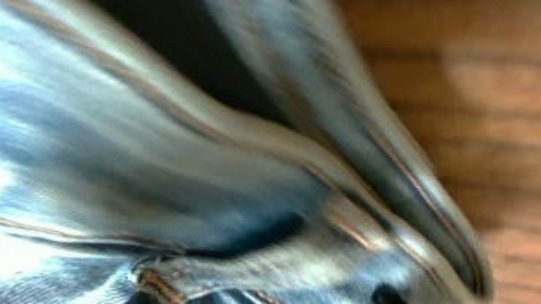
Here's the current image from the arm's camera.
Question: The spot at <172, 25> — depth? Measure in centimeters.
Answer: Its depth is about 8.2 cm.

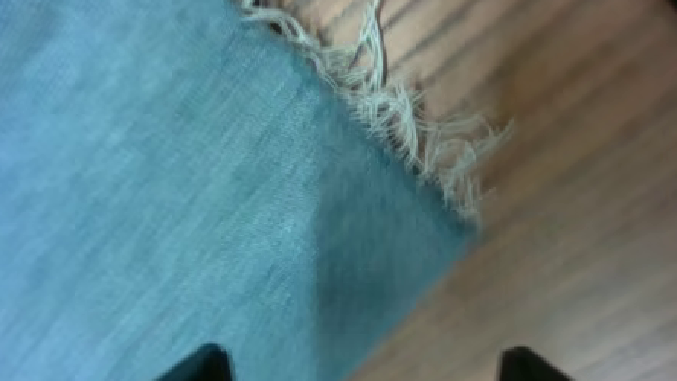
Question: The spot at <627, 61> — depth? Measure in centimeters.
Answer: Its depth is about 11.5 cm.

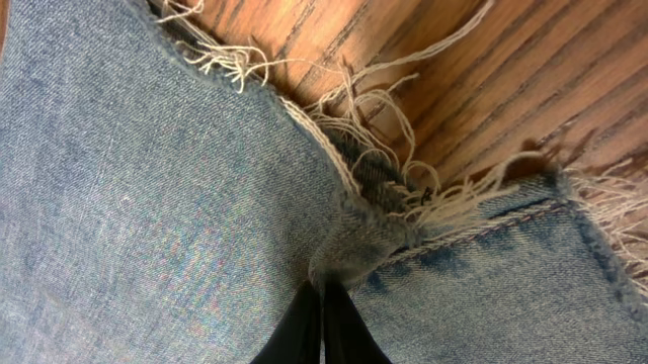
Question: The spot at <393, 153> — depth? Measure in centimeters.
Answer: Its depth is about 8.0 cm.

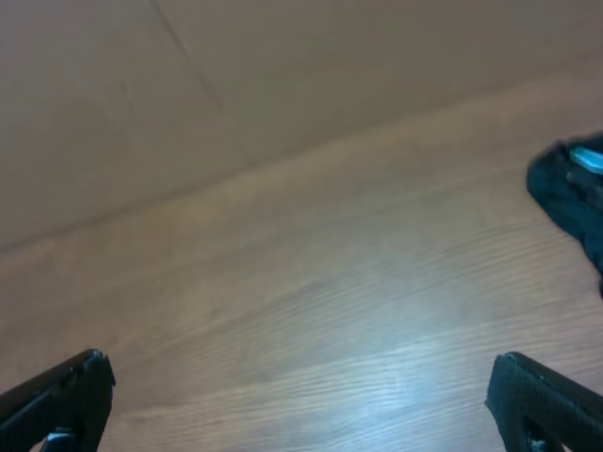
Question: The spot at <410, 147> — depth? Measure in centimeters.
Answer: Its depth is about 67.4 cm.

